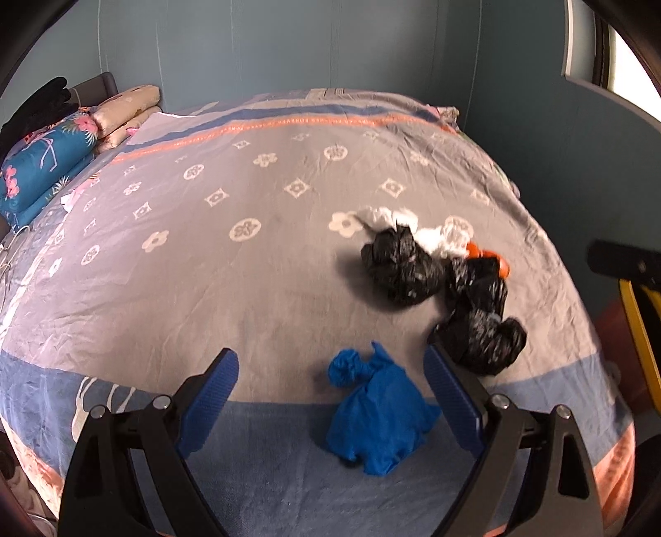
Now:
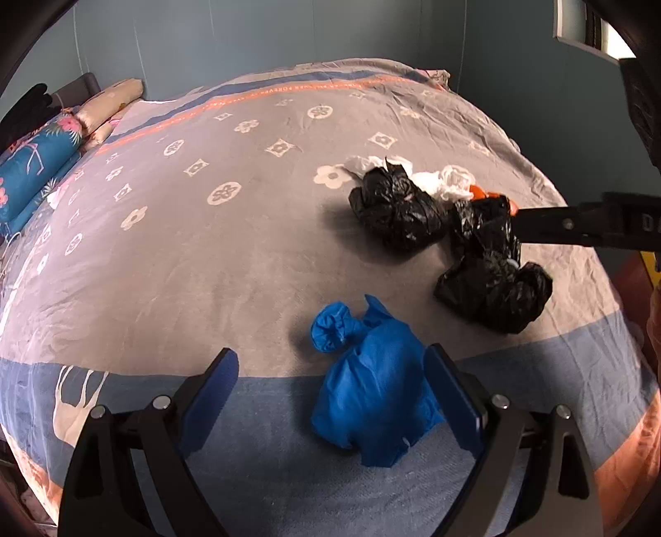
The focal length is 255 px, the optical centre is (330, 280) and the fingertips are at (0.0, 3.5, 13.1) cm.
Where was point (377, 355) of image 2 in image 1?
[379, 392]
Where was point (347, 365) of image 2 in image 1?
[356, 398]
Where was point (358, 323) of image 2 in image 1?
[366, 365]
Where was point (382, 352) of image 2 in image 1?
[383, 390]
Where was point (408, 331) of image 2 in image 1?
[404, 374]
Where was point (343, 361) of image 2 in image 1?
[354, 395]
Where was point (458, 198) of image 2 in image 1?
[455, 256]
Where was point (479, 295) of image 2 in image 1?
[463, 346]
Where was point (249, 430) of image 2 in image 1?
[271, 445]
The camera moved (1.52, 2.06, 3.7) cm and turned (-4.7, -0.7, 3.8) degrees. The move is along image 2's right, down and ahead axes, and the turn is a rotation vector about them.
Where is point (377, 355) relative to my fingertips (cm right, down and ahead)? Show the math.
Same point in image 1: (379, 392)
Lens distortion: too large to triangulate
Depth ≈ 11.5 cm
Right of the camera = (x − centre x) × depth / focal length = (377 − 330) × 11.5 / 255 = 2.1 cm
Down from the camera = (y − centre y) × depth / focal length = (355 − 280) × 11.5 / 255 = 3.4 cm
From the fingertips = (right, down, depth) − fingertips = (2.1, 3.4, 11.5) − (0.0, 3.5, 13.1) = (2.1, -0.1, -1.6) cm
Between the fingers? maybe
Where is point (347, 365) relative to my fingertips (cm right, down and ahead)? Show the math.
Same point in image 1: (356, 398)
Lens distortion: too large to triangulate
Depth ≈ 11.6 cm
Right of the camera = (x − centre x) × depth / focal length = (347 − 330) × 11.6 / 255 = 0.8 cm
Down from the camera = (y − centre y) × depth / focal length = (365 − 280) × 11.6 / 255 = 3.9 cm
From the fingertips = (right, down, depth) − fingertips = (0.8, 3.9, 11.6) − (0.0, 3.5, 13.1) = (0.8, 0.4, -1.5) cm
Between the fingers? yes
